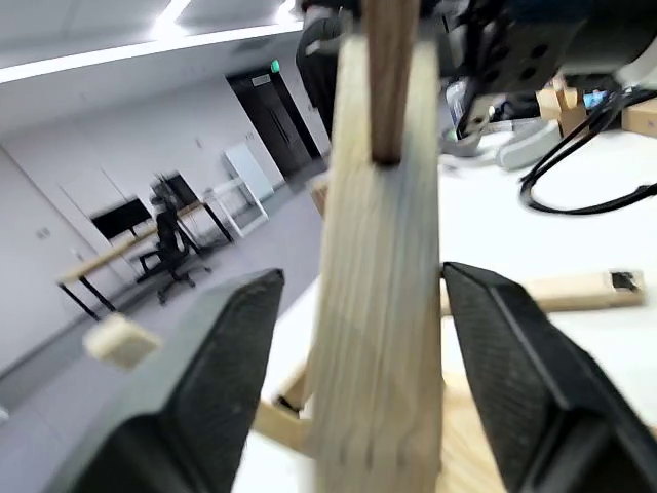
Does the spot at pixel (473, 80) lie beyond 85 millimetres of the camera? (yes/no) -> Yes
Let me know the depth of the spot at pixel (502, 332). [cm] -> About 6.4 centimetres
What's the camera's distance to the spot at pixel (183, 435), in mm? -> About 52 millimetres
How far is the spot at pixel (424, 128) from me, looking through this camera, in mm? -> About 108 millimetres
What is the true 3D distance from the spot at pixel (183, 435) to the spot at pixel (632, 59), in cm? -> About 23.2 centimetres
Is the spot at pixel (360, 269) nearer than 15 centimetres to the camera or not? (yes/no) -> Yes
